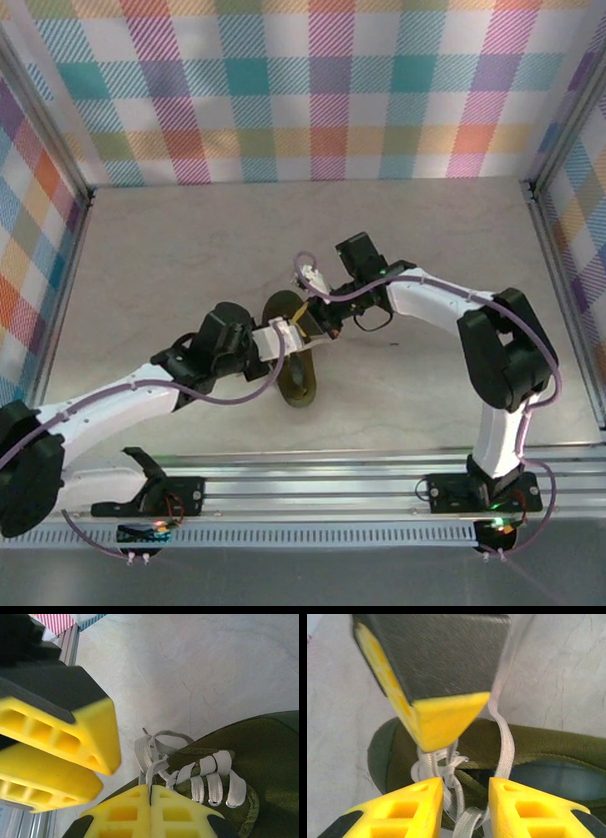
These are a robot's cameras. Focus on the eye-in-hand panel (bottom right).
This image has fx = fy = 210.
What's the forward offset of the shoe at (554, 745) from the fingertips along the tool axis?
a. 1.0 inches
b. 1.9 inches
b

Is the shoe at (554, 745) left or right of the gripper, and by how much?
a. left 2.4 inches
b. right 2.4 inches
b

